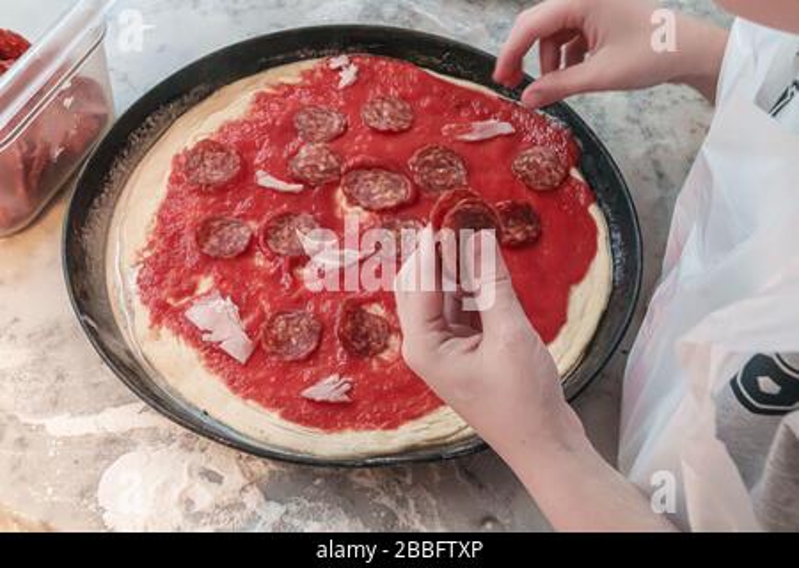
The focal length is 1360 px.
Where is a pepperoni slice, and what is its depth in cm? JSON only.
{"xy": [377, 189], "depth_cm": 80.3}
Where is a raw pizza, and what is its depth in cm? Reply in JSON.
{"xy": [306, 183], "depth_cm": 80.5}
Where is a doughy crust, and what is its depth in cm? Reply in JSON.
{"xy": [206, 384], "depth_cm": 73.2}
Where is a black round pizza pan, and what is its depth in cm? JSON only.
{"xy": [265, 57], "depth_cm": 86.3}
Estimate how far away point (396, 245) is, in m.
0.780
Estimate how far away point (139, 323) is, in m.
0.752
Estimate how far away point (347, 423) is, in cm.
72.2
